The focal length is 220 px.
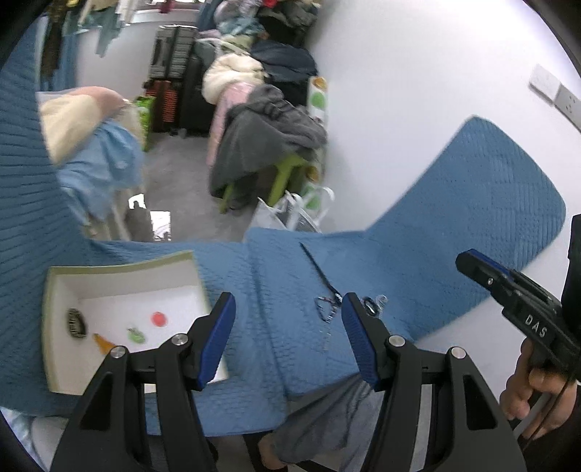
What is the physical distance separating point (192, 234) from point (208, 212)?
0.508 feet

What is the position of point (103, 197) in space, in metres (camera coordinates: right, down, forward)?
(-0.440, -0.101, 0.394)

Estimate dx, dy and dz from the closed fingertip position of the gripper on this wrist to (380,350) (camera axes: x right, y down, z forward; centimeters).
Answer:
(3.5, 0.7, -5.9)

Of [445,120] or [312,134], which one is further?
[312,134]

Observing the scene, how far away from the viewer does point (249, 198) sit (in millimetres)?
1138

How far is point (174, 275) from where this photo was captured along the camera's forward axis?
0.31m

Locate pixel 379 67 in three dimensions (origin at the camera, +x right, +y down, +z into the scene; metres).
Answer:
(0.354, -0.667, 0.619)

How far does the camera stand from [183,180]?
1.11 meters

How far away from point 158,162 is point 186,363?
1.39 metres

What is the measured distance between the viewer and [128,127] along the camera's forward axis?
0.51 m

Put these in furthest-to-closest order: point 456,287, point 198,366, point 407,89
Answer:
point 407,89, point 456,287, point 198,366

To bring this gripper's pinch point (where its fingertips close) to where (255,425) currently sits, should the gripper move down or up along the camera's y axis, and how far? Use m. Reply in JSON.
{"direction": "down", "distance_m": 0.243}

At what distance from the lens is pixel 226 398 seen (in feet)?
0.87

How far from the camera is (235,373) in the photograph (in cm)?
29.4

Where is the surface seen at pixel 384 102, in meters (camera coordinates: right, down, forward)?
(0.347, -0.489, 0.636)

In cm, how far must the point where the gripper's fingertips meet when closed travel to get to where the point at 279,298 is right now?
29.0

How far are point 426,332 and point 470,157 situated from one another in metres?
0.43

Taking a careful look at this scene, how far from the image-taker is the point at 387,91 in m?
0.61

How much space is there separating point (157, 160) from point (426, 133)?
1366mm

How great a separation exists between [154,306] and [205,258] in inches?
5.41

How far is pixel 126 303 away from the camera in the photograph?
0.954 feet

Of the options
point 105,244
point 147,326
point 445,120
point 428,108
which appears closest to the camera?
point 147,326

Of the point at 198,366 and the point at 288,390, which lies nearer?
the point at 198,366

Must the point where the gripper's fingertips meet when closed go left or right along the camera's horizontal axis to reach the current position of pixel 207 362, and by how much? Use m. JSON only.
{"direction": "left", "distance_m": 0.029}

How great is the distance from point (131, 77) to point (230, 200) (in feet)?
5.59

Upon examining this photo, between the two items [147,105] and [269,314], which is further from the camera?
[147,105]

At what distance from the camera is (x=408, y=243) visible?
51.2 cm
